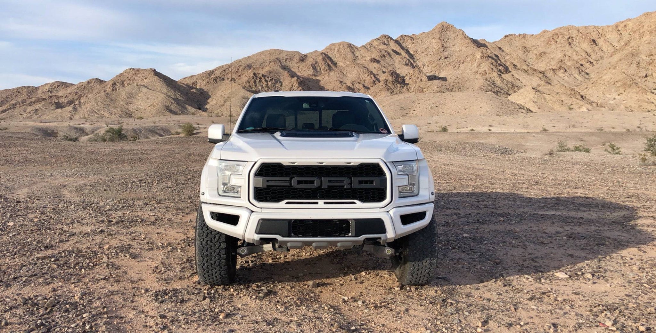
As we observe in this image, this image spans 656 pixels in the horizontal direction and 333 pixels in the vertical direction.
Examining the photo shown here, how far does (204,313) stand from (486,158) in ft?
56.2

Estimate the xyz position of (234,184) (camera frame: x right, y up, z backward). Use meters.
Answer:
(-0.78, -0.15, -4.29)

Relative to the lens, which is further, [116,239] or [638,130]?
[638,130]

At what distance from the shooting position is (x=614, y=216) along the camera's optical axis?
8.32m

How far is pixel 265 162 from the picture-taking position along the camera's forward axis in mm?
4199

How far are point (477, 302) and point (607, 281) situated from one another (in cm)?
160

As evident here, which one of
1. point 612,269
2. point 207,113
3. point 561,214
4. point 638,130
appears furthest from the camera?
point 207,113

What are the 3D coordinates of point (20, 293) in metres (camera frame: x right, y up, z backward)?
(-2.73, -1.13, -4.52)

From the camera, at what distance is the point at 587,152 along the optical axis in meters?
22.2

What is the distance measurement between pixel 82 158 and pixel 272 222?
1542 centimetres

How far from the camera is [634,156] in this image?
19.5 metres

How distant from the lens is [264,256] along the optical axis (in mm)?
5875

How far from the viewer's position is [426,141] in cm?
2897

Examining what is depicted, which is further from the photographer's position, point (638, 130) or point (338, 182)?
point (638, 130)

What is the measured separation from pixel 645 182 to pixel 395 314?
11.0 m

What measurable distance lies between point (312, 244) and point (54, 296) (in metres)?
2.34

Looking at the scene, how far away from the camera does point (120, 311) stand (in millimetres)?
4234

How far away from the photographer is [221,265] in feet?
15.1

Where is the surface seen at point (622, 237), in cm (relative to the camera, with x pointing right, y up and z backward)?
(403, -97, -696)

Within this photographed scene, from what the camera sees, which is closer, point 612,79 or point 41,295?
point 41,295

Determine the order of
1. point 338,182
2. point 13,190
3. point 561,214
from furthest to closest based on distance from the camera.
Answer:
point 13,190, point 561,214, point 338,182

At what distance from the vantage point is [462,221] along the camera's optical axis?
7836 millimetres

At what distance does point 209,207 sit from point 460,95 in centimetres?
7319
